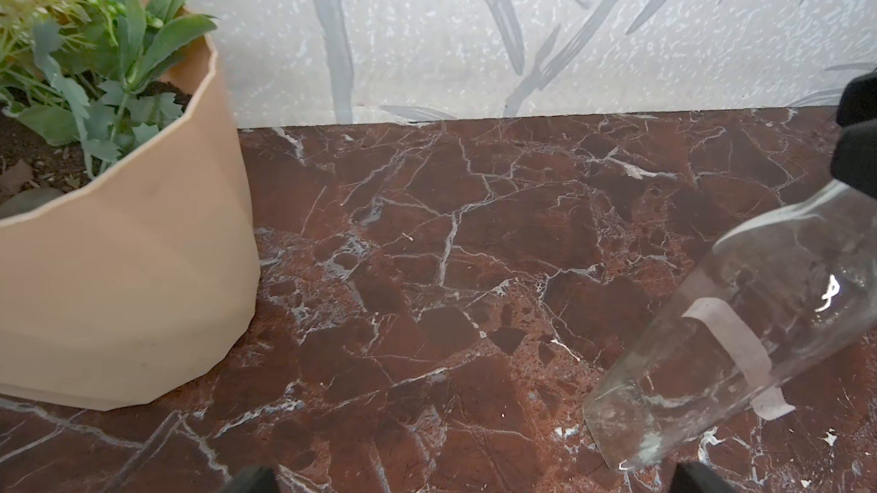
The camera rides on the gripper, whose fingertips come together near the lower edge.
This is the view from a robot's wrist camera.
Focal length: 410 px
the bottle at 779,294 left/right of gripper: Right.
gripper advance to level with the label at 728,342: 75 mm.
the label at 728,342 horizontal offset from tool tip: 106 mm right.
the bottle at 779,294 height off gripper centerline, wrist view: 6 mm up.
camera range to the bottle at 779,294: 152 mm.
